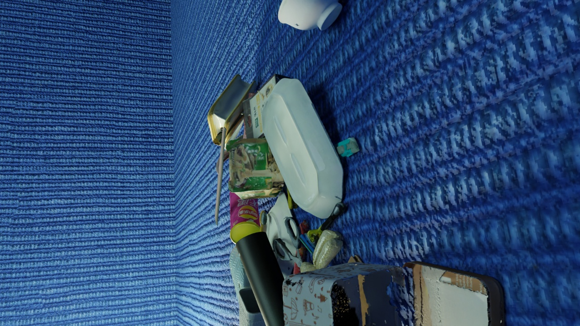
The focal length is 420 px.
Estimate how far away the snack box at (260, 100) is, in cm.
88.7
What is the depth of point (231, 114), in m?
1.03
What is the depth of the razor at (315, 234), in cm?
70.0
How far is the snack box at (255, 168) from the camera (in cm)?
88.1
